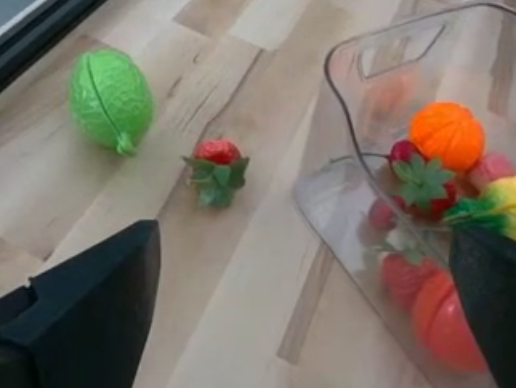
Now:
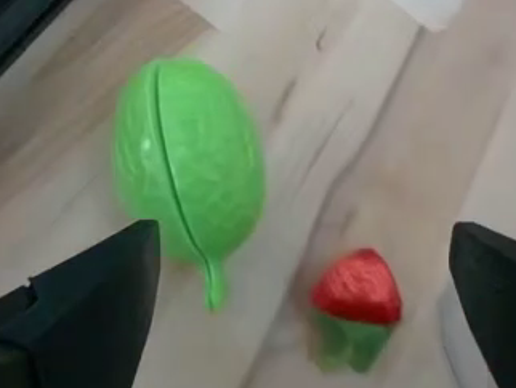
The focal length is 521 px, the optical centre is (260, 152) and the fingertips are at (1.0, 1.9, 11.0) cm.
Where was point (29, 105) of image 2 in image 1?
[24, 97]
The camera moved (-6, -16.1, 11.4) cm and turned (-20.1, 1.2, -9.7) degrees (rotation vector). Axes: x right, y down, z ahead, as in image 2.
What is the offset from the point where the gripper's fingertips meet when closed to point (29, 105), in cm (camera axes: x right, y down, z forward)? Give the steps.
In image 1: (24, 97)
Lens distortion: small
Corrected for the turn = (24, 97) rotated by (20.1, -1.2, 9.7) degrees = (12, -152)
Disparity in y = -152 − 105 = -257 px
Pixels from centre = -152 − 152 = -304 px
Depth = (focal length × move down − pixels from centre × move ahead) ÷ disparity = (521 × (-16.1) − (-304) × 11.4) ÷ (-257) = (-8388.1 − (-3465.6)) ÷ (-257) = -4922.5 ÷ (-257) = 19.2 cm
Right of the camera = (x − centre x) × depth ÷ focal length = (29 − 260) × 19.2 ÷ 521 = -8.5 cm
Down from the camera = (y − centre y) × depth ÷ focal length = (105 − 152) × 19.2 ÷ 521 = -1.7 cm
Offset = (right, down, depth) − fingertips = (-8.5, -1.7, 19.2) − (1.0, 1.9, 11.0) = (-9.5, -3.6, 8.2) cm
Would closing now pinch that exact spot? no
